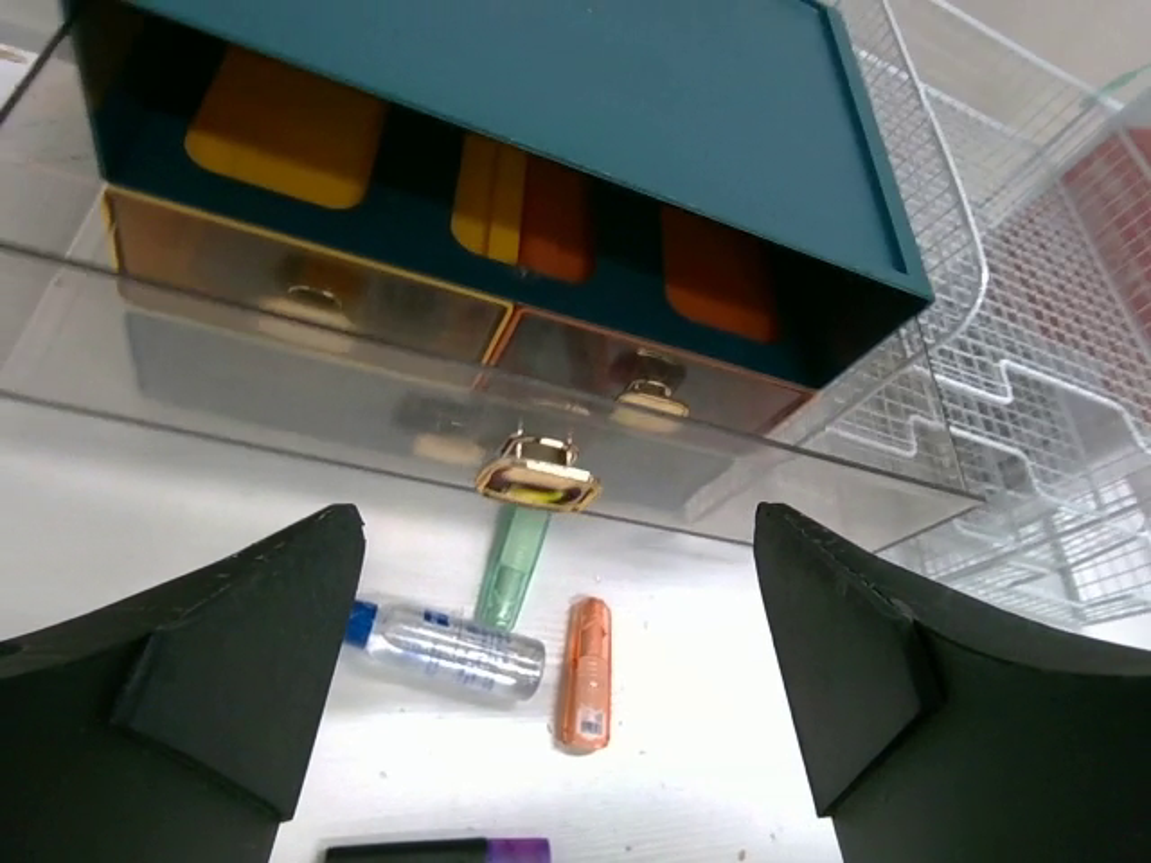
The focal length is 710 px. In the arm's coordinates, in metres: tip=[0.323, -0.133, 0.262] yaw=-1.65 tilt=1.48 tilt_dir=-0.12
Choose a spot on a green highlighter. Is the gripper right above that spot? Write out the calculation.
Green highlighter: at (522, 525)
Going straight down, the gripper lands at: (361, 736)
Offset right in the image ~ 0.071 m
Offset up in the image ~ 0.123 m
Image right, in the arm's axes = (cos(yaw), sin(yaw)) = (cos(-1.65), sin(-1.65)) = (-0.079, -0.997)
Image up, in the arm's axes = (-sin(yaw), cos(yaw)) = (0.997, -0.079)
Move = offset right * image right + offset up * image up = 0.071 * (-0.079, -0.997) + 0.123 * (0.997, -0.079) = (0.117, -0.081) m
Goal = tip + move = (0.323, -0.133) + (0.117, -0.081) = (0.440, -0.214) m
Distance to move = sqrt(0.117**2 + (-0.081)**2) = 0.142 m
Lined up (within 0.02 m)? 0.142 >= 0.02, so no
